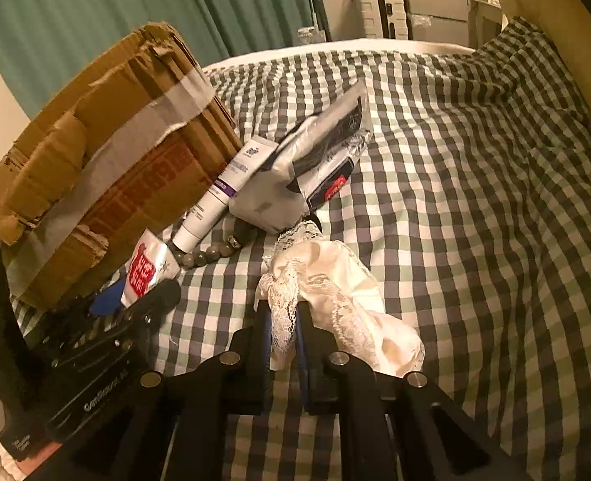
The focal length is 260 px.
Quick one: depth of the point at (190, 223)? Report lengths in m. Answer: 0.188 m or so.
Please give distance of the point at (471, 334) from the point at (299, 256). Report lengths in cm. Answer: They're about 10.8 cm apart.
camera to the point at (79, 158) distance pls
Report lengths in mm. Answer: It's about 112 mm away.
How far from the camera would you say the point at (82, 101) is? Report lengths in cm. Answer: 9.2 cm.
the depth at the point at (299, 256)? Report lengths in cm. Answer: 12.6 cm from the camera.
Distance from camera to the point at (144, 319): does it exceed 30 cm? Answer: Nope
